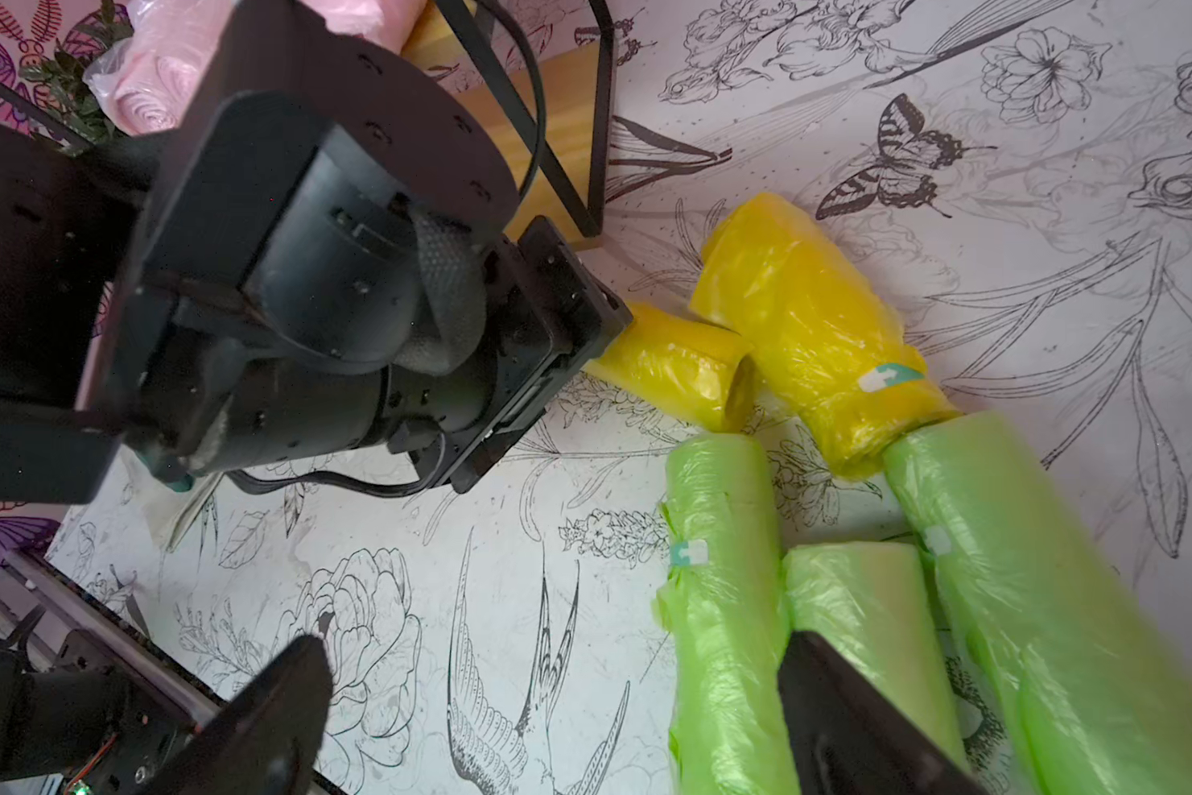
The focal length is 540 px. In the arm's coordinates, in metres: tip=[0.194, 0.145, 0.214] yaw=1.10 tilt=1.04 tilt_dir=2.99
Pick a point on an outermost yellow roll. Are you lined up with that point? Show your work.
Outermost yellow roll: pixel (777, 287)
Where the gripper would land if lowered straight down: (742, 672)
Gap right in the picture ≈ 0.042 m
Gap up in the picture ≈ 0.157 m
Picture right, in the arm's axes = (cos(yaw), sin(yaw)) = (cos(1.10), sin(1.10)) = (0.454, 0.891)
Picture up, in the arm's axes = (-sin(yaw), cos(yaw)) = (-0.891, 0.454)
Move = gap right × picture right + gap up × picture up = 0.042 × (0.454, 0.891) + 0.157 × (-0.891, 0.454) = (-0.121, 0.109) m
Target = tip + move = (0.194, 0.145) + (-0.121, 0.109) = (0.073, 0.254) m
Distance to move = √((-0.121)² + 0.109²) = 0.163 m
Lined up (within 0.02 m)? 0.163 ≥ 0.02, so no
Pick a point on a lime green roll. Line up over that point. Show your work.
Lime green roll: pixel (1132, 754)
Where the gripper would land if lowered straight down: (742, 672)
Gap right in the picture ≈ 0.113 m
Gap up in the picture ≈ -0.020 m
Picture right, in the arm's axes = (cos(yaw), sin(yaw)) = (cos(1.10), sin(1.10)) = (0.454, 0.891)
Picture up, in the arm's axes = (-sin(yaw), cos(yaw)) = (-0.891, 0.454)
Move = gap right × picture right + gap up × picture up = 0.113 × (0.454, 0.891) + (-0.020) × (-0.891, 0.454) = (0.069, 0.092) m
Target = tip + move = (0.194, 0.145) + (0.069, 0.092) = (0.263, 0.237) m
Distance to move = √(0.069² + 0.092²) = 0.115 m
Lined up to begin with (within 0.02 m)? 0.115 ≥ 0.02, so no
